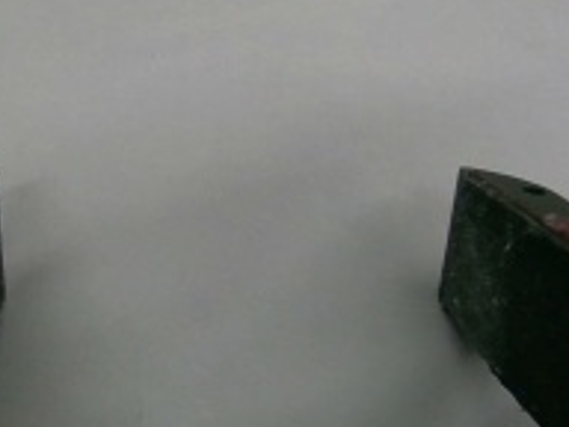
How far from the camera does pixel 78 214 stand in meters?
0.11

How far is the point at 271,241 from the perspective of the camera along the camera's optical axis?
0.383ft

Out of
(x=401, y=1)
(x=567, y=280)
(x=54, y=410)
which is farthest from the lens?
(x=401, y=1)

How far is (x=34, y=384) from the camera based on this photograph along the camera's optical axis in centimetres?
10.1

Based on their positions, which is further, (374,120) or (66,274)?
(374,120)

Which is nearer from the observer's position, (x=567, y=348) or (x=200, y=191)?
(x=567, y=348)

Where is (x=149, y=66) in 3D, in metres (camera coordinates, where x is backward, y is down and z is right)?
(-0.129, -0.030, -0.028)

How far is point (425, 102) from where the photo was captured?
0.13 meters

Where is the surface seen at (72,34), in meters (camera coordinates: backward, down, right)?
(-0.130, -0.038, -0.045)

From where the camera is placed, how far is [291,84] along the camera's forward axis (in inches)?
5.17

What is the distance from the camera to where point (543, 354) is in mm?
82

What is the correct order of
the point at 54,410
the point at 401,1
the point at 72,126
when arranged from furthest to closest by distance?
the point at 401,1
the point at 72,126
the point at 54,410

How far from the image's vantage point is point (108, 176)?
0.385 feet

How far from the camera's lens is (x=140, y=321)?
10.7cm

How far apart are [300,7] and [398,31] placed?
0.069 ft

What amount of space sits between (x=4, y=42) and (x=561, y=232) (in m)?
0.11

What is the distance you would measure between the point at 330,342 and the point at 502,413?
28 millimetres

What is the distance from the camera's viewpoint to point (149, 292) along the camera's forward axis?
0.361ft

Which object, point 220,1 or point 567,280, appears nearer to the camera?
point 567,280

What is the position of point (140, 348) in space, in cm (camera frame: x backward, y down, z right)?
(-10.6, 2.2, -2.4)

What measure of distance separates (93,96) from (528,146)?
8.4cm

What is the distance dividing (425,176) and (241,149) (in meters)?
0.03

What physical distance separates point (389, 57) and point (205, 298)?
0.06m
